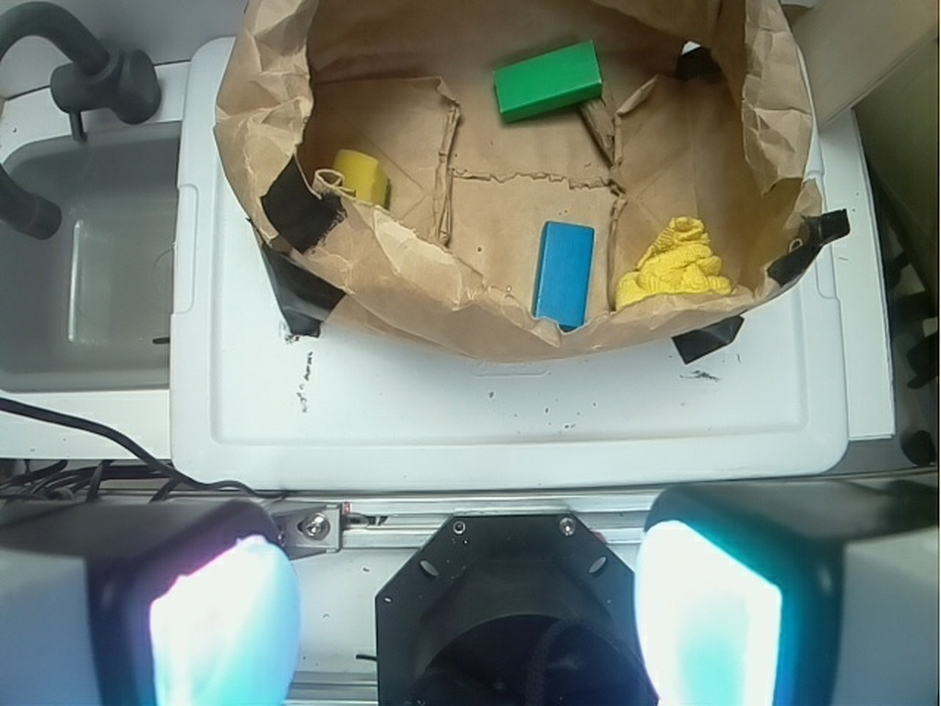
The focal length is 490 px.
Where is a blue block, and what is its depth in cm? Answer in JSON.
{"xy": [563, 275], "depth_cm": 28.5}
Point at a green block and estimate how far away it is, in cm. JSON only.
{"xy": [563, 77], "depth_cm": 28.2}
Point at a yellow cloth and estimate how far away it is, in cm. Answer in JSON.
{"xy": [681, 264], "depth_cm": 25.3}
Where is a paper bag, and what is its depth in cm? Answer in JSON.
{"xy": [387, 80], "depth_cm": 30.7}
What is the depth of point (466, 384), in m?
0.29
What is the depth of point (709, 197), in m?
0.29
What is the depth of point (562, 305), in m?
0.28
